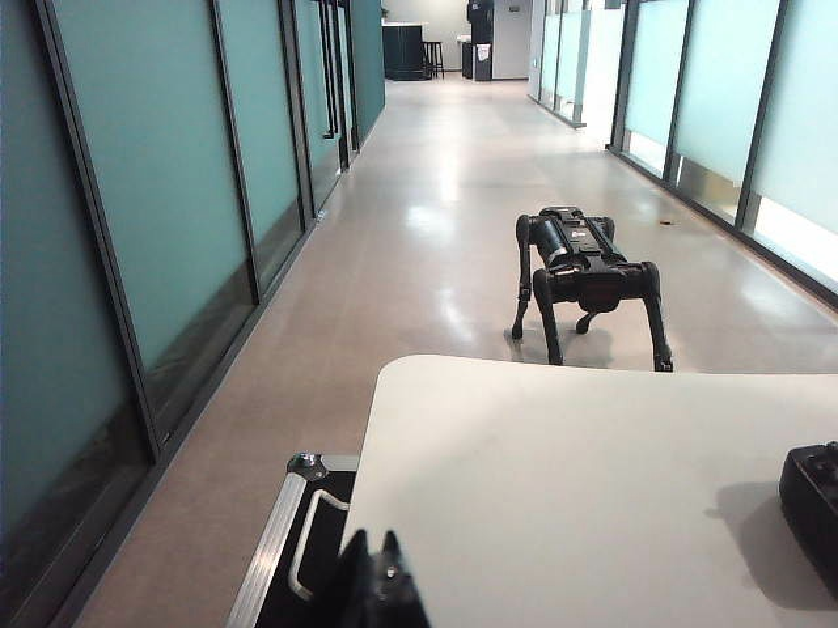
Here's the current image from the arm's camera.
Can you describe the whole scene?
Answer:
A long indoor corridor with a shiny floor runs between frosted glass panels in dark frames, with a black four-legged robot standing on the floor. In the foreground there is a white tabletop with a black object at its right edge, and a black case with metal edging and a handle sits beside the table. At the far end of the corridor there is a dark counter with a stool.
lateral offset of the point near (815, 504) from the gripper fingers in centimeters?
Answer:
26.2cm right.
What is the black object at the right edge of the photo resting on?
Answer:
It is resting on the white tabletop.
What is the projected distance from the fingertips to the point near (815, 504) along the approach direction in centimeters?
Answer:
22.3cm.
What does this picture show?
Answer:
It shows a black four-legged robot standing in a hallway beyond a white table.
